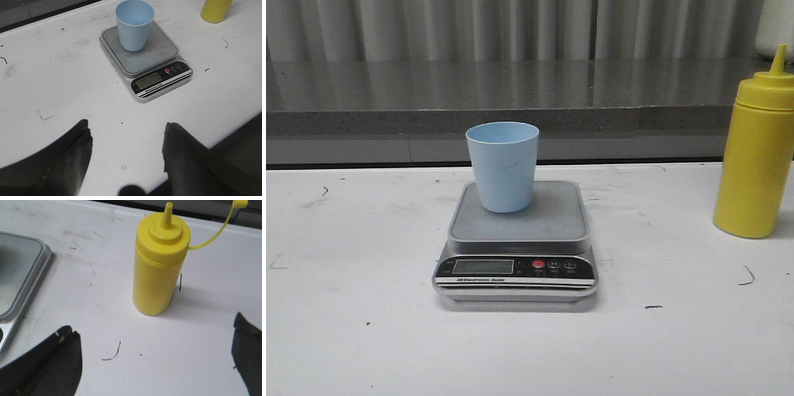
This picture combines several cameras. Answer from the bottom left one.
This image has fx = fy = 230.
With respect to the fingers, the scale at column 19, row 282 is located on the left.
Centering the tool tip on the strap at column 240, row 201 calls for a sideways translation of 7.7 cm to the right.
